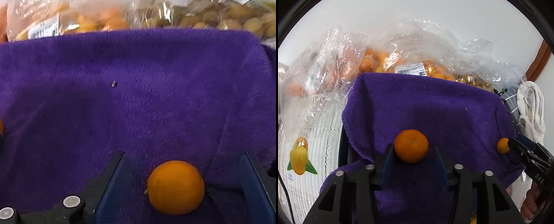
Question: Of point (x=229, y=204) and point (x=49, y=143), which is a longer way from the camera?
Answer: point (x=49, y=143)

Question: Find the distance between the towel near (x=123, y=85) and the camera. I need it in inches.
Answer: 8.4 inches

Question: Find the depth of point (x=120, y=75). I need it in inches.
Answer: 8.7 inches

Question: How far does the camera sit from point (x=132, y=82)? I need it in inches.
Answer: 8.4 inches

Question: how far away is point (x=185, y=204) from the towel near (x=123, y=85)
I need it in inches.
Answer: 4.9 inches

